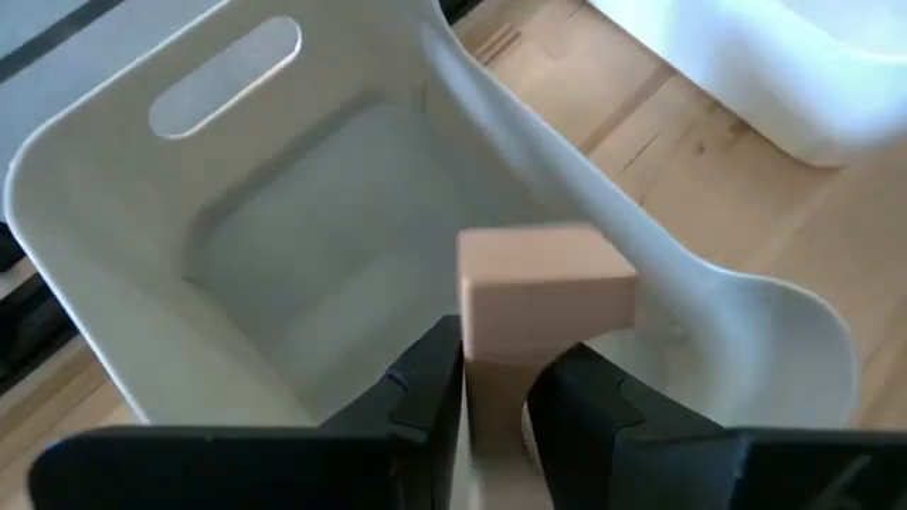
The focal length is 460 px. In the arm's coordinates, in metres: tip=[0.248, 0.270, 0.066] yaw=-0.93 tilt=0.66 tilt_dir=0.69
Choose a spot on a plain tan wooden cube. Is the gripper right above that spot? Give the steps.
Plain tan wooden cube: pixel (543, 289)
Spot straight below the gripper: (499, 339)
Offset right in the picture ≈ 0.005 m
Offset up in the picture ≈ 0.004 m
Picture right, in the arm's axes = (cos(yaw), sin(yaw)) = (cos(-0.93), sin(-0.93)) = (0.598, -0.802)
Picture up, in the arm's axes = (-sin(yaw), cos(yaw)) = (0.802, 0.598)
Move = offset right · picture right + offset up · picture up = 0.005 · (0.598, -0.802) + 0.004 · (0.802, 0.598) = (0.006, -0.002) m
Target = tip + move = (0.248, 0.270) + (0.006, -0.002) = (0.254, 0.268) m
Length of the move = √(0.006² + (-0.002)²) = 0.006 m
Lined up (within 0.02 m)? 0.006 < 0.02, so yes
